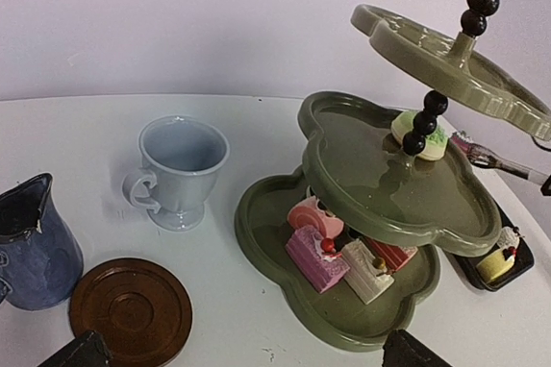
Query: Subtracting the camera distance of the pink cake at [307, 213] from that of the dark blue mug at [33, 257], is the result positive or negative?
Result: negative
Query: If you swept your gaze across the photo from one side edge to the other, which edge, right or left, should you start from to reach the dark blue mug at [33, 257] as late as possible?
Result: right
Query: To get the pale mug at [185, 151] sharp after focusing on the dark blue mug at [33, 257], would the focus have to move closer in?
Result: no
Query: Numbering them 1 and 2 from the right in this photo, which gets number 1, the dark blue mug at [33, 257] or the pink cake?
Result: the pink cake
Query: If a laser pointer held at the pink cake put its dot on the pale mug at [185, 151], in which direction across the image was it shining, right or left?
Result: left
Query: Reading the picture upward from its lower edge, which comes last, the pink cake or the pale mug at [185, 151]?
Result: the pale mug
